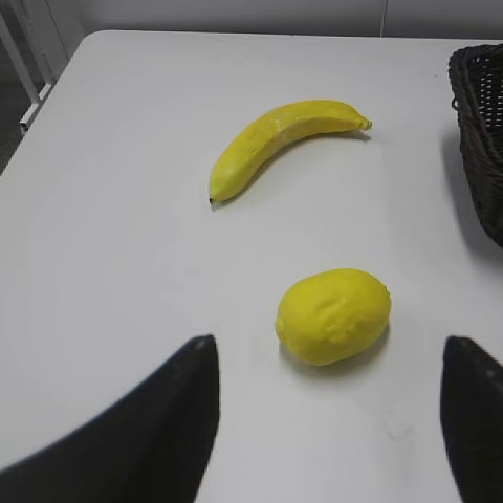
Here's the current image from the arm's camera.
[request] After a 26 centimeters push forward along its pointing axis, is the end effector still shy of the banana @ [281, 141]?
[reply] yep
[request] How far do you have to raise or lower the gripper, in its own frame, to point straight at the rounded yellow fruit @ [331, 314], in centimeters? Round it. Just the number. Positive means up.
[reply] -9
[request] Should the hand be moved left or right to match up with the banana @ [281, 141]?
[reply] left
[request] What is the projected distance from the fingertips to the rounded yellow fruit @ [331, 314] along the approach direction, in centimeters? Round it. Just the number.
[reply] 19
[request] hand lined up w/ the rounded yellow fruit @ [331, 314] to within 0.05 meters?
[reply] nope
